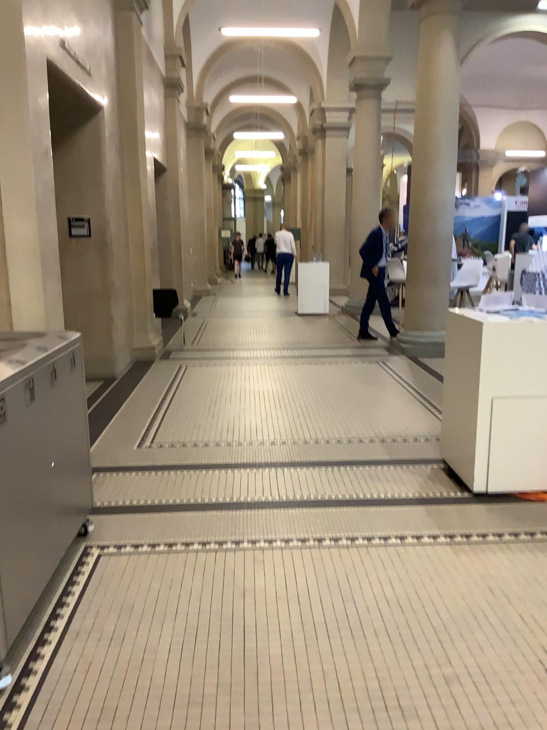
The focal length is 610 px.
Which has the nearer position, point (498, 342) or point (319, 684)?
point (319, 684)

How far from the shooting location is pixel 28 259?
3205mm

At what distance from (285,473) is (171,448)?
3.03 ft

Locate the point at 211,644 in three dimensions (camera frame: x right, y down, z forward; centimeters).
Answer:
(-22, 105, 221)

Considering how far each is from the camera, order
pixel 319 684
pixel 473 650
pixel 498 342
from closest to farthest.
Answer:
pixel 319 684 < pixel 473 650 < pixel 498 342

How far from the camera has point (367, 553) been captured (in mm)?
2875

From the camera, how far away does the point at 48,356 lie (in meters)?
2.43

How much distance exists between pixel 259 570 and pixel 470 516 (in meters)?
1.23

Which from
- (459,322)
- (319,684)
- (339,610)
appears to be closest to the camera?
(319,684)

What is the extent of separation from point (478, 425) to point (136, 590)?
1.96m

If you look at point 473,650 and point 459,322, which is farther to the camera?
point 459,322

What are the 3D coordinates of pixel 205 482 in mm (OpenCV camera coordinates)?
(-413, 767, 3719)

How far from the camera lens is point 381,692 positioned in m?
1.97

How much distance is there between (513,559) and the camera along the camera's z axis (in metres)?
2.82

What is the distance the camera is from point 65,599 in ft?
8.20

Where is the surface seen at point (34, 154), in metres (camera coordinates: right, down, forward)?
(-1.25, -1.07, 3.19)

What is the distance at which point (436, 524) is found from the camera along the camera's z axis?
3.14 metres

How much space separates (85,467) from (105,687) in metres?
1.04

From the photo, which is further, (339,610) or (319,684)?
(339,610)

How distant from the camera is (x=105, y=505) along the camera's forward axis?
341 cm

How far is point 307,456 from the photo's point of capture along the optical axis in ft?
13.6

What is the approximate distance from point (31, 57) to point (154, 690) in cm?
374

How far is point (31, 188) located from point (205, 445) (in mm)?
2072
